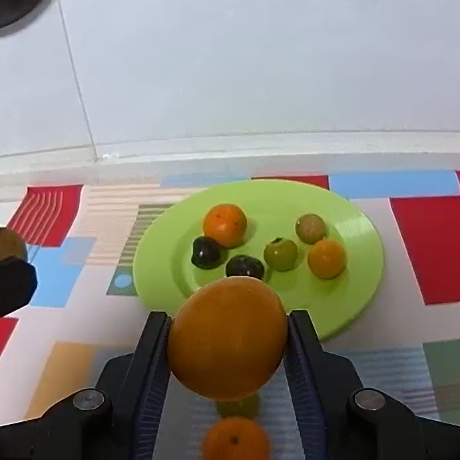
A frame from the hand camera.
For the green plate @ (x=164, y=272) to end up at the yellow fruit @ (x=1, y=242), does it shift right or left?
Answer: left
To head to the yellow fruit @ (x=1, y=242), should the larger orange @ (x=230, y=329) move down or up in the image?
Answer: up
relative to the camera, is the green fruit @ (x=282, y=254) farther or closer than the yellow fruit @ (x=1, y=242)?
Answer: farther
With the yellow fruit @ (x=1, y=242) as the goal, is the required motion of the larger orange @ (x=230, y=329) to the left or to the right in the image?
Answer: left
